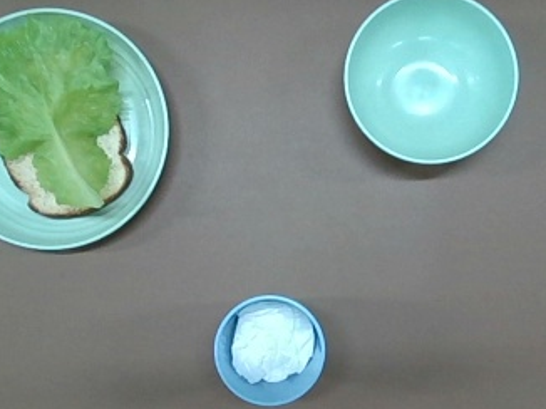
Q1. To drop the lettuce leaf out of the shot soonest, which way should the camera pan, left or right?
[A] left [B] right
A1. B

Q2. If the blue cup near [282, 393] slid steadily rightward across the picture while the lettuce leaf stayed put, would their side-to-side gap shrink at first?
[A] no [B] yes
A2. A

